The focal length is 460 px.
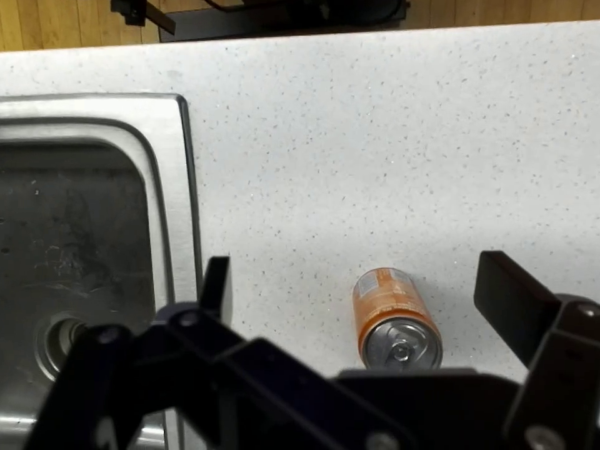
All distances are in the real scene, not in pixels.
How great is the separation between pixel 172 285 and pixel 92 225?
19.8 centimetres

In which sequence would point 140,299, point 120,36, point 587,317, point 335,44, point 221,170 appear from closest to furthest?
1. point 587,317
2. point 335,44
3. point 221,170
4. point 140,299
5. point 120,36

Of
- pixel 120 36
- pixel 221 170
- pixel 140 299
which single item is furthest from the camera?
pixel 120 36

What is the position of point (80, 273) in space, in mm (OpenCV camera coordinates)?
(-284, 63, 575)

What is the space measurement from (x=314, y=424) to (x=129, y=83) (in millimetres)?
390

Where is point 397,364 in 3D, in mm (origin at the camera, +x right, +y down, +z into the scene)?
(66, 96, 320)

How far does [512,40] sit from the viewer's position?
370 mm

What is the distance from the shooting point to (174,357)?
110 mm

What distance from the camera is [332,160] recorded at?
39.7 centimetres

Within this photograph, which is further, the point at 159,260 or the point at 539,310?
the point at 159,260

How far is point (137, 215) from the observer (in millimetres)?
549

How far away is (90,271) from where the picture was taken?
1.881 ft

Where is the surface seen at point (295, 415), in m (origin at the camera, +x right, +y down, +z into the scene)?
(-0.001, 0.033, 0.079)

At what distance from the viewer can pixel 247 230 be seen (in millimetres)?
414

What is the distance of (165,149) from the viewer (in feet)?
1.31

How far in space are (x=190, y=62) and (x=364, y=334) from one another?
0.27 metres

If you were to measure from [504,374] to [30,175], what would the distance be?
0.57 m

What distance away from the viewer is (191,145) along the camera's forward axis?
1.319 feet

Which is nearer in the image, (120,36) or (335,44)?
(335,44)

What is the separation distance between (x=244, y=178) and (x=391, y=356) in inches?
7.59

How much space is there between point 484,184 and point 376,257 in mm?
108

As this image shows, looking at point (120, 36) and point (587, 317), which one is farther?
point (120, 36)

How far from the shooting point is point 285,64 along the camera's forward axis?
0.39 meters
